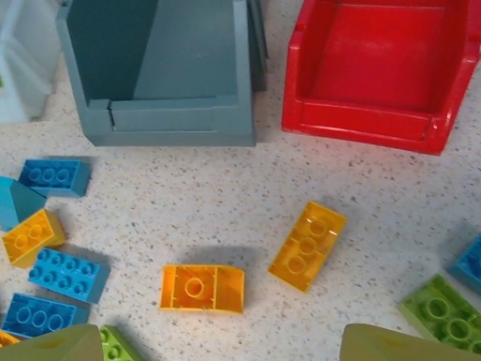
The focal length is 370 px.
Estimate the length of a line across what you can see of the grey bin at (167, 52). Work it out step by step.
Actual size ≈ 16.4 cm
Edge pixels: (66, 61), (265, 61)
Size in pixels = 265 - 66 = 199 px
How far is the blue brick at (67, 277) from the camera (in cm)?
29.4
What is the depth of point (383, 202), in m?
0.286
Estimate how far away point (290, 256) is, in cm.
26.8
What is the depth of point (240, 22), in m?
0.248
